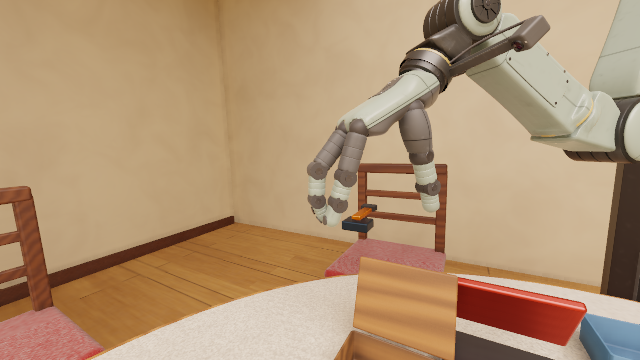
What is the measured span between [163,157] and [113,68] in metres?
0.909

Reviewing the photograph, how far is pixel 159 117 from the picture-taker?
8.756 feet

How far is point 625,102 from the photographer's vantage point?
380 mm

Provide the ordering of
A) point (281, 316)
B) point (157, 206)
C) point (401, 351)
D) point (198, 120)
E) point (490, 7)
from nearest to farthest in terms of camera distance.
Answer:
1. point (490, 7)
2. point (401, 351)
3. point (281, 316)
4. point (157, 206)
5. point (198, 120)

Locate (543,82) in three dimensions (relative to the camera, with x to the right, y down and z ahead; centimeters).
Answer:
(30.1, -13.1, 33.7)

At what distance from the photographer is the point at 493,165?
1.995 metres

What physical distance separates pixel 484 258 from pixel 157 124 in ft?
11.152

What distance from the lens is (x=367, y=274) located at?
14.41 inches

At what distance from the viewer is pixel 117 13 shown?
231.4 centimetres

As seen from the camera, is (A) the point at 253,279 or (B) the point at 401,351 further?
(A) the point at 253,279

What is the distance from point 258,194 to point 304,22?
2.080 meters

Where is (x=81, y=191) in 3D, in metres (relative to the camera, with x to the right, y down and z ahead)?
(-2.047, 0.099, 2.146)

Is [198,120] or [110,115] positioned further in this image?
[198,120]

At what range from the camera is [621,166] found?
61.0 cm

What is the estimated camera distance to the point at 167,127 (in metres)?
2.745

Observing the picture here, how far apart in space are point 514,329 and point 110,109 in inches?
120.35

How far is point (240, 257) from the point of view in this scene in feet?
7.989

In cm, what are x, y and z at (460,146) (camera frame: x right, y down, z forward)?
(117.5, -28.0, 209.1)

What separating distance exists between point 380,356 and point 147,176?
2.938 metres

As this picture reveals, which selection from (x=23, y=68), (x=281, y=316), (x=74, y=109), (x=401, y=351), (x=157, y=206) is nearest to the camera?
(x=401, y=351)

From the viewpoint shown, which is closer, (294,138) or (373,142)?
(373,142)

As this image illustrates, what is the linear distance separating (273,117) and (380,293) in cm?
289.5

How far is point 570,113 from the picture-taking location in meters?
0.355
